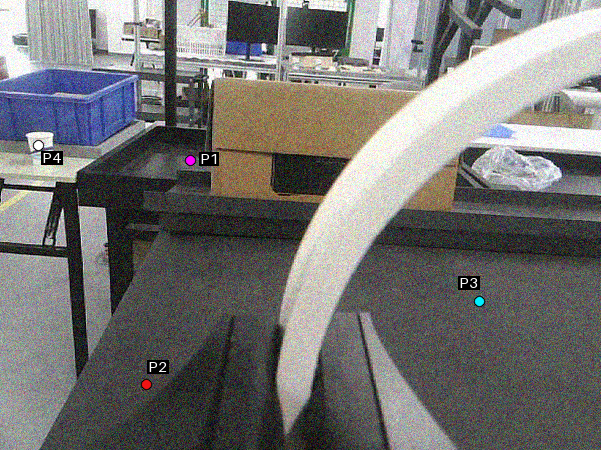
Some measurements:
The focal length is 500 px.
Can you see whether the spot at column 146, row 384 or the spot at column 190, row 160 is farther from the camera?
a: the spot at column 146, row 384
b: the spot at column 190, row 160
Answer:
b: the spot at column 190, row 160
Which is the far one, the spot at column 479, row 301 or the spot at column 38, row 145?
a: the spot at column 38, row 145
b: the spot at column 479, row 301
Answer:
a: the spot at column 38, row 145
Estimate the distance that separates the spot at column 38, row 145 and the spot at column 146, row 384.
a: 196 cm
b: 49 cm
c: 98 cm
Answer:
c: 98 cm
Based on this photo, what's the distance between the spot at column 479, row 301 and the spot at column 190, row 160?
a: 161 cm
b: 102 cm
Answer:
b: 102 cm
